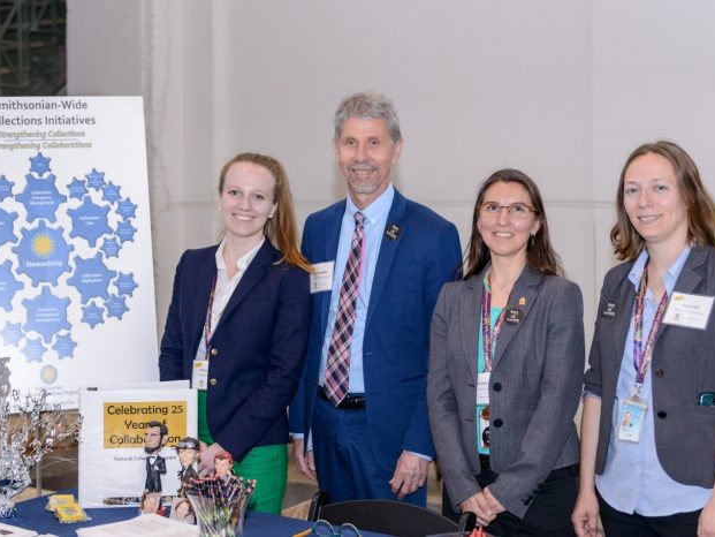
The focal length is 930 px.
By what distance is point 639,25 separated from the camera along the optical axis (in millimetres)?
4925

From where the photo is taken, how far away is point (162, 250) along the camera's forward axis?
21.0ft

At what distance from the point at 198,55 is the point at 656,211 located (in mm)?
4570

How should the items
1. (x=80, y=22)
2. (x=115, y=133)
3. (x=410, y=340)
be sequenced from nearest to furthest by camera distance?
(x=410, y=340)
(x=115, y=133)
(x=80, y=22)

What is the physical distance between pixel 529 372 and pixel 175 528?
1.04 meters

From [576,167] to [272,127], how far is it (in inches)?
83.5

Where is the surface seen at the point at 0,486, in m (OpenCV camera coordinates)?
(-0.89, 0.54, 2.33)

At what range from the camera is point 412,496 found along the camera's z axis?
9.60ft

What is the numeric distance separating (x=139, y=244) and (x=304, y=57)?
2634 millimetres

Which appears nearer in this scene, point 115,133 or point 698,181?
point 698,181

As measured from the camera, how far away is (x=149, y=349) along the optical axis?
3930mm

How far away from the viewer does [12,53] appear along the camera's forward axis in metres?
12.9

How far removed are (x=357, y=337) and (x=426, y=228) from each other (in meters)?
0.40

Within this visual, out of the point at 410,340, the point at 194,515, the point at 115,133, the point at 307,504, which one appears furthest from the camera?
the point at 307,504

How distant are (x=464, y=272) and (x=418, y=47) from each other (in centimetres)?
300

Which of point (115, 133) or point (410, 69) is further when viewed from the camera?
point (410, 69)

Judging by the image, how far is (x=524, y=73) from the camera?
532 centimetres

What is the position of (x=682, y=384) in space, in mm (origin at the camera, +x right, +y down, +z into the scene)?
(796, 284, 2283)

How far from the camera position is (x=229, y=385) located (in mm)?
2810

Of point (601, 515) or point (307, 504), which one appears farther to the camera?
point (307, 504)

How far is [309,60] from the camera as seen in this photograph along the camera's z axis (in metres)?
6.09

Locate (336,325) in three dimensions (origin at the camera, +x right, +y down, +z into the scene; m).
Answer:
(-0.07, 0.18, 2.93)

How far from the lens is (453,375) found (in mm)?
2652
